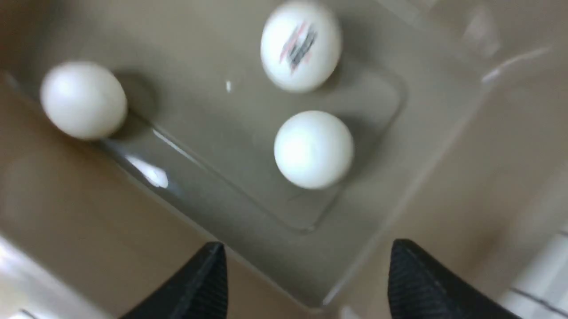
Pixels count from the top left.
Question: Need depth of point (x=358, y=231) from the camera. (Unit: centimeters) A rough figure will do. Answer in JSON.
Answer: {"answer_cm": 22}

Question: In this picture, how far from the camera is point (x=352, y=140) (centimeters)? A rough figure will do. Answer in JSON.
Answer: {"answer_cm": 20}

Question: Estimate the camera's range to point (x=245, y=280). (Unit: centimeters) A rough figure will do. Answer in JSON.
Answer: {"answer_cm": 21}

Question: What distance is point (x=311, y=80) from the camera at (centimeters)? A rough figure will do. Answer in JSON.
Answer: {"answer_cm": 18}

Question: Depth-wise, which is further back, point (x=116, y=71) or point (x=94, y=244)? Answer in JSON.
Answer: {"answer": "point (x=116, y=71)"}

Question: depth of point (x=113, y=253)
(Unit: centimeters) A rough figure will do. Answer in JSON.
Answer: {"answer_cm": 18}

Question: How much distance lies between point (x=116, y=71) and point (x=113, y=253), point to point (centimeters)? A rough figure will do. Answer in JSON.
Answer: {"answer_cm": 11}

